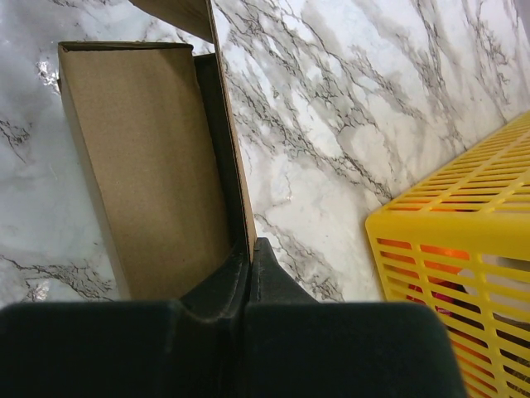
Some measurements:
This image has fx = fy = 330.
1. is the plain brown cardboard paper box at [147, 107] sitting to the right of the fingers? Reply YES or NO.
NO
2. With the plain brown cardboard paper box at [147, 107] as the goal, is the required motion of the yellow basket at [450, 240] to the left or to the right in the image?
left
3. does moving the plain brown cardboard paper box at [147, 107] to the yellow basket at [450, 240] mean bringing it closer to the camera or farther from the camera?
farther
4. Is the yellow basket at [450, 240] down or up from the plain brown cardboard paper box at [147, 107] as it appears in the image?
down
